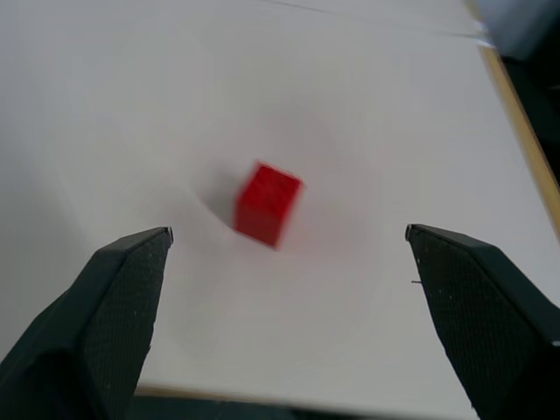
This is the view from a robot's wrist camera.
measured depth of pixel 46,317: 2in
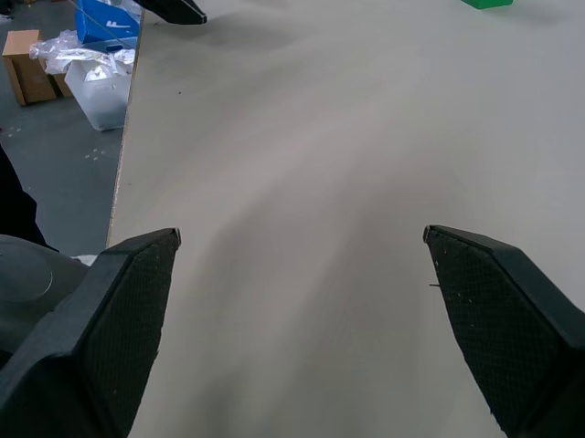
measured depth of pixel 131,192: 6in
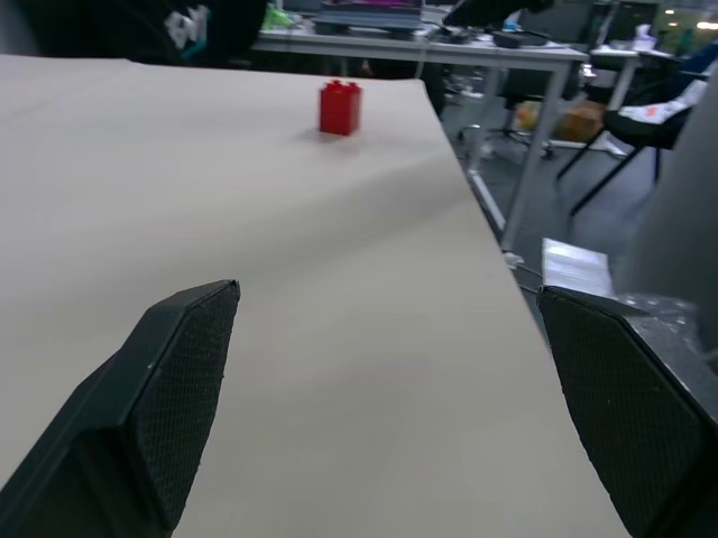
measured depth of pixel 558,85: 48in
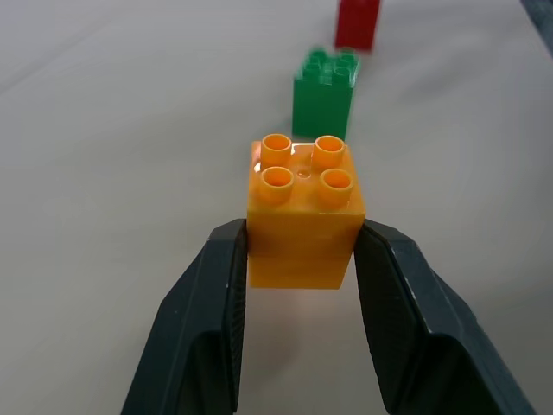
measured depth of pixel 369,233: 4in
